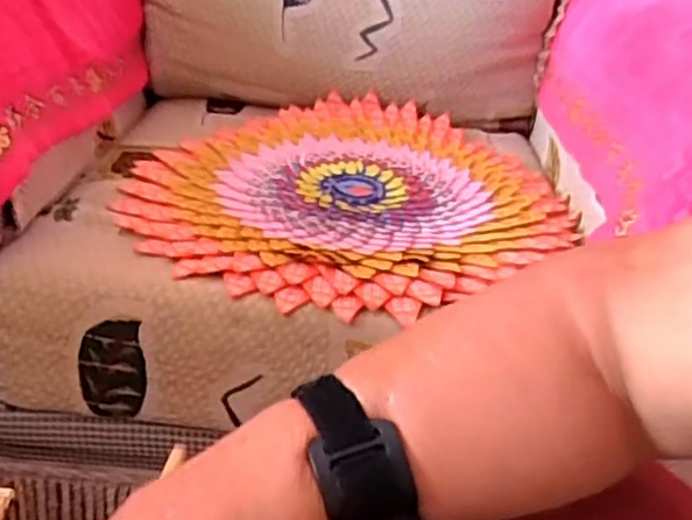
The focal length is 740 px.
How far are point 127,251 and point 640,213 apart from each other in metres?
0.418

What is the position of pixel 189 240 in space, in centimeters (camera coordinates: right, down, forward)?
(-13.7, -1.7, 64.1)

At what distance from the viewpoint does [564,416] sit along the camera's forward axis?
11.51 inches

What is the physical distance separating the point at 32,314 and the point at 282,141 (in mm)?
390

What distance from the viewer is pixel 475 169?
2.754 feet

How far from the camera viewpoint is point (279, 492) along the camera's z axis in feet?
0.907

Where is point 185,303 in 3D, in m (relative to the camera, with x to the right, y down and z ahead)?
(-0.126, 0.034, 0.581)

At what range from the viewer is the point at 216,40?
95.6 centimetres

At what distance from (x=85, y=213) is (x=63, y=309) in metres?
0.142

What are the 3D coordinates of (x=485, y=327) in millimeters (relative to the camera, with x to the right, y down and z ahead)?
(60, 29, 316)

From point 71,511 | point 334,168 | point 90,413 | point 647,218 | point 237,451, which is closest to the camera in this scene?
point 237,451

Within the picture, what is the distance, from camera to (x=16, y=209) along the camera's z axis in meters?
0.654

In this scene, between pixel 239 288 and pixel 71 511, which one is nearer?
pixel 239 288

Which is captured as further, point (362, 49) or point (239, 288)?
point (362, 49)

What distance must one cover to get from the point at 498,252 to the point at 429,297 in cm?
11.4

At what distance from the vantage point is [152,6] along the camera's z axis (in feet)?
3.207

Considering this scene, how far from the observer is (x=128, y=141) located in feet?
2.931

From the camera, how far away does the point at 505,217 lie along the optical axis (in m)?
0.741

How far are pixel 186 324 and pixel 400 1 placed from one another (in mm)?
551

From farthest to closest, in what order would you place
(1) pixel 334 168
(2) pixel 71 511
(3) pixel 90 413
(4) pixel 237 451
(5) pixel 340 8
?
(5) pixel 340 8 → (1) pixel 334 168 → (2) pixel 71 511 → (3) pixel 90 413 → (4) pixel 237 451

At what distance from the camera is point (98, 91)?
32.36 inches

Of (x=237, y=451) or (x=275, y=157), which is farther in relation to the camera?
(x=275, y=157)

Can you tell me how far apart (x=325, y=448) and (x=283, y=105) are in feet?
2.451
